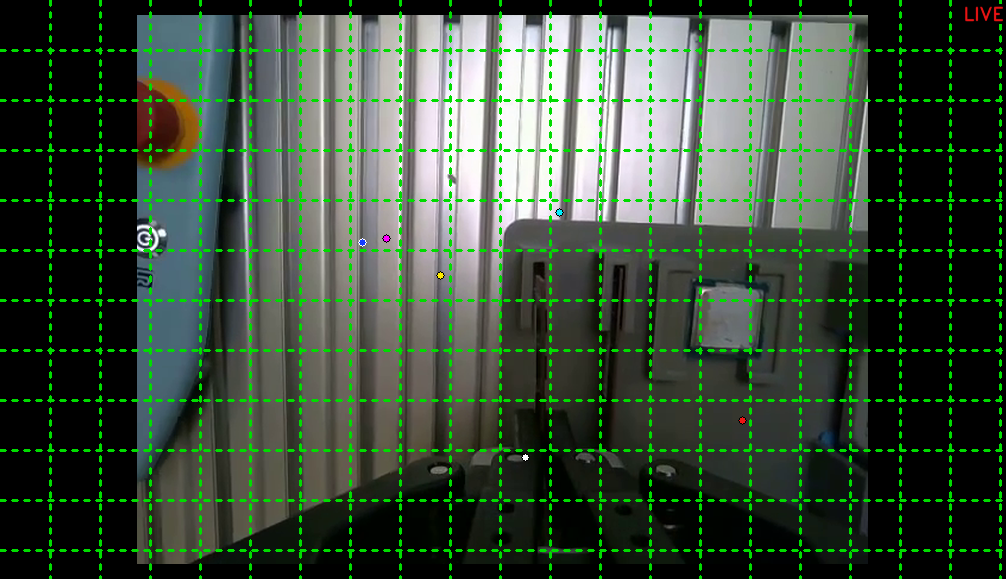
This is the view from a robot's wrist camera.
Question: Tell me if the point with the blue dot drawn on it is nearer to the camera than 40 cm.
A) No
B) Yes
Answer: B

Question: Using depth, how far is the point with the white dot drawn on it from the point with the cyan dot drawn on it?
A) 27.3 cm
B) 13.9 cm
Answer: B

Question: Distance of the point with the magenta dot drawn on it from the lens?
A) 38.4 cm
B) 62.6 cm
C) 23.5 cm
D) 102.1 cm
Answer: C

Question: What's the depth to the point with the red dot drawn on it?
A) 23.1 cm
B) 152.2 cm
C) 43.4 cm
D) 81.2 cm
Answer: A

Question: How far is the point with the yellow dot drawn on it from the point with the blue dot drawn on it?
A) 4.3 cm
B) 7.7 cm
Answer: A

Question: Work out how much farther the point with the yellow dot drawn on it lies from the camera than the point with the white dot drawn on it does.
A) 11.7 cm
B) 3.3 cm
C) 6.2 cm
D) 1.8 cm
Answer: A

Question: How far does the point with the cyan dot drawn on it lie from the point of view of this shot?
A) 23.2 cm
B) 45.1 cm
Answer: A

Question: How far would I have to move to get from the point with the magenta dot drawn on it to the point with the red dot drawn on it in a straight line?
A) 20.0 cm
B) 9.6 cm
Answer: A

